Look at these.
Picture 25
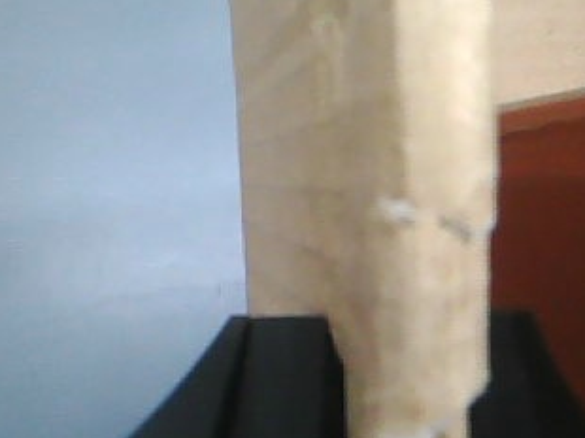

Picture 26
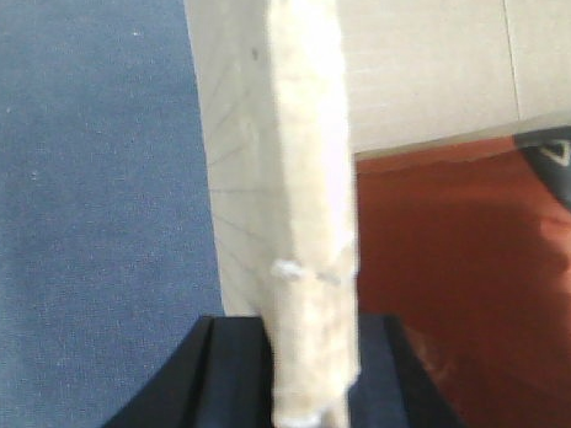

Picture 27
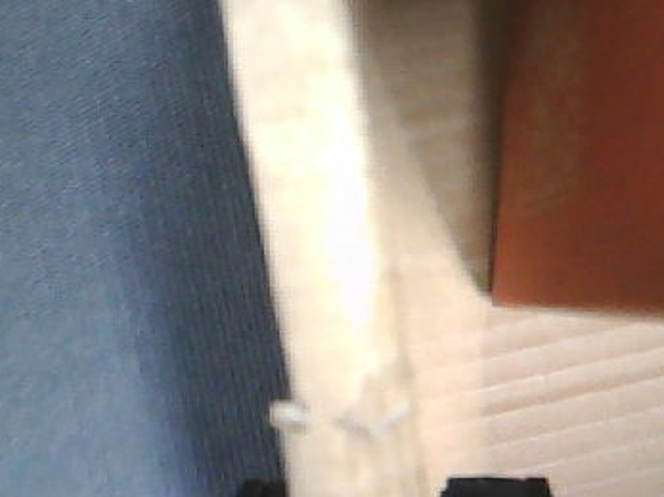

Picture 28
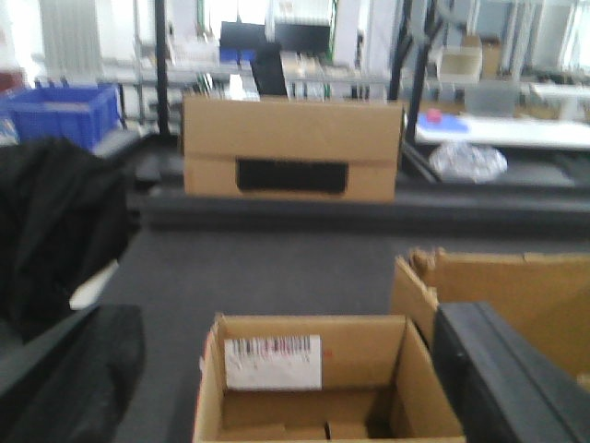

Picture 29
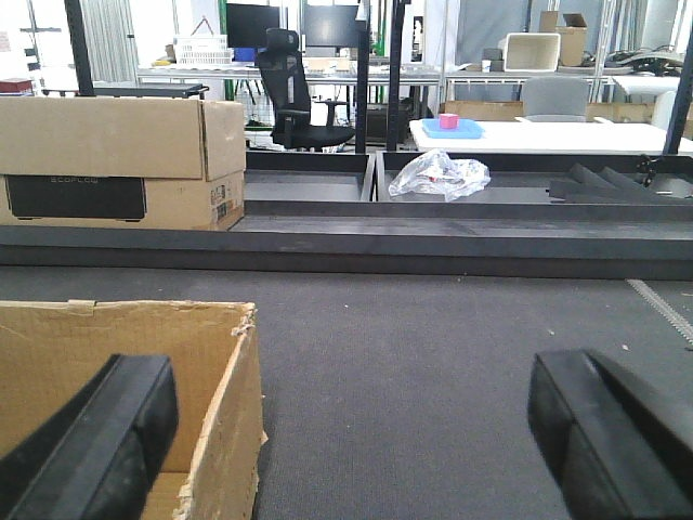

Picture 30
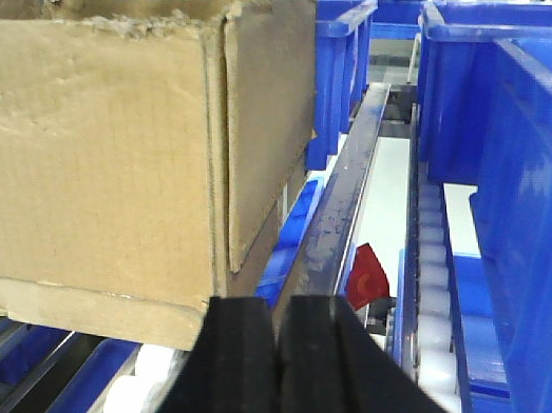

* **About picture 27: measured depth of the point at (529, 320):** 26 cm
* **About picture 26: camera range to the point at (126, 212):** 49 cm
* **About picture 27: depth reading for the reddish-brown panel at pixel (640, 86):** 14 cm
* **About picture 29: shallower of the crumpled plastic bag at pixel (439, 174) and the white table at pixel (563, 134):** The crumpled plastic bag
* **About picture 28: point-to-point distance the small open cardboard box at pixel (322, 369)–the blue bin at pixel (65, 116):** 105 cm
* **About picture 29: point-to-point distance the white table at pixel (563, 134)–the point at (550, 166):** 47 cm
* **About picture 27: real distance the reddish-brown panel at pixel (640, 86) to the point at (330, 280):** 8 cm
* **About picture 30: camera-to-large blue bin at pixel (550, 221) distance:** 27 cm
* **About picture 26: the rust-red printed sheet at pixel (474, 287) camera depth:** 17 cm
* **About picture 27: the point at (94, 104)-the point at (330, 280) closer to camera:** The point at (330, 280)
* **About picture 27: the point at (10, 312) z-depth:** 26 cm
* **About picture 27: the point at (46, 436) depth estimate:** 26 cm
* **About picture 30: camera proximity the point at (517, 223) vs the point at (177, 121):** The point at (177, 121)
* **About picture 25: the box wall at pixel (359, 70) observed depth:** 10 cm
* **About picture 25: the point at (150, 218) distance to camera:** 111 cm
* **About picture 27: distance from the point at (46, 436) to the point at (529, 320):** 14 cm
